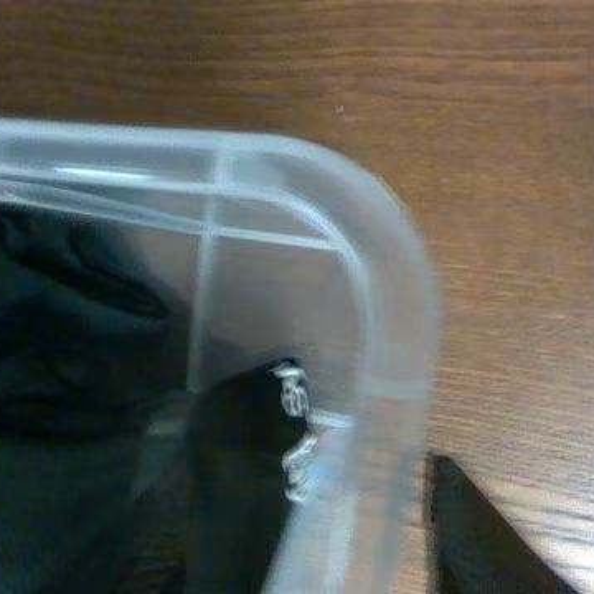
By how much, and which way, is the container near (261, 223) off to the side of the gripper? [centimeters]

1.1 cm left

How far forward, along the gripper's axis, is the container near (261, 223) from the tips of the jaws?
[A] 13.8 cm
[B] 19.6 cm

[A]

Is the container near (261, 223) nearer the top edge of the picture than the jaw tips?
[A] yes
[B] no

[A]

